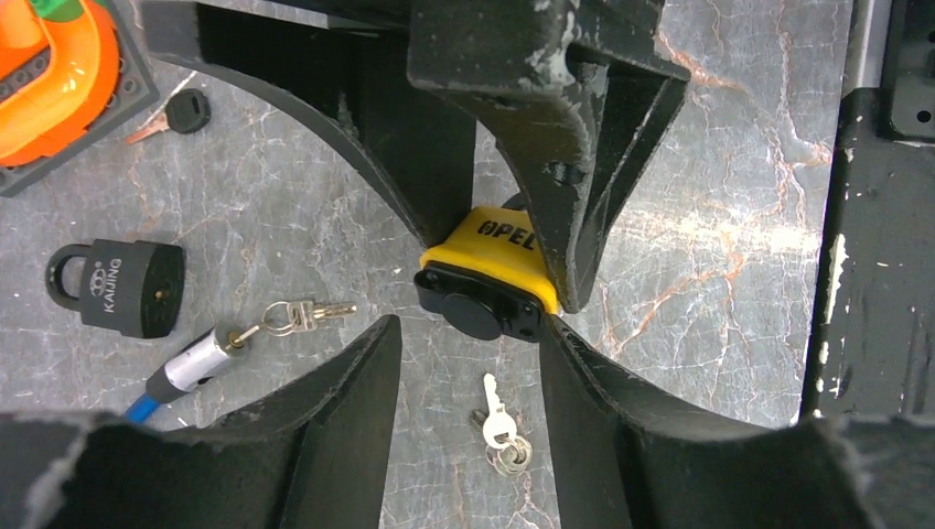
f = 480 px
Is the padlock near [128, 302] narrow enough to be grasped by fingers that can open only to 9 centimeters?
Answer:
Yes
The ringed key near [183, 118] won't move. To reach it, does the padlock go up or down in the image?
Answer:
up
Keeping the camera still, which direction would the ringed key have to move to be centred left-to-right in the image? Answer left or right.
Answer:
right
